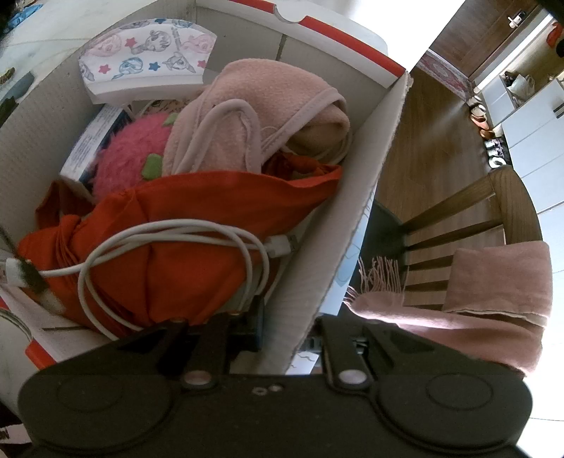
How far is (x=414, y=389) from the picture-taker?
0.049m

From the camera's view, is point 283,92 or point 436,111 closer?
point 283,92

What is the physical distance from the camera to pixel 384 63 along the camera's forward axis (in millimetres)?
179

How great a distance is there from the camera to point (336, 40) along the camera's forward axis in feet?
0.588

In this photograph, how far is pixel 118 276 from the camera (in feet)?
0.424

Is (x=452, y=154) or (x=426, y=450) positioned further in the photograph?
(x=452, y=154)

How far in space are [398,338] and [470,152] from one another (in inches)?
85.62

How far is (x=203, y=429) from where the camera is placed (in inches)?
1.56

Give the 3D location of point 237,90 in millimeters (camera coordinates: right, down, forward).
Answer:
(-23, -96, 137)

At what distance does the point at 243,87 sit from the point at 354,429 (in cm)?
16.8

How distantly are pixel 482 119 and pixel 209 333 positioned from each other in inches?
105.38

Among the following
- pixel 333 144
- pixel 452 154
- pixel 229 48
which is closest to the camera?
pixel 333 144

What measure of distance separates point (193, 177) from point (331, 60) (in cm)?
18.8

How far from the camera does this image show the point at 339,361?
6.5 cm

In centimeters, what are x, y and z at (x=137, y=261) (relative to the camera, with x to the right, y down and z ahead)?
(-7.5, 0.6, 13.1)

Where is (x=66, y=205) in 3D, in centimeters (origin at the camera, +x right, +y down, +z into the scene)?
(-18.2, -3.8, 17.5)

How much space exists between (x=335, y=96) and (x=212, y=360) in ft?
0.572

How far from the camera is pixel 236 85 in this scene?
136 millimetres

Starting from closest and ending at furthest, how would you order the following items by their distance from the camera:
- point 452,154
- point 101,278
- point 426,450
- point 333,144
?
1. point 426,450
2. point 101,278
3. point 333,144
4. point 452,154

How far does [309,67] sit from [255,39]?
66 millimetres

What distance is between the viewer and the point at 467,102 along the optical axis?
167.4 cm

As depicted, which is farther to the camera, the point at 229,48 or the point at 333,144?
the point at 229,48

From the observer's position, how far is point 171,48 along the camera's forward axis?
6.01 inches
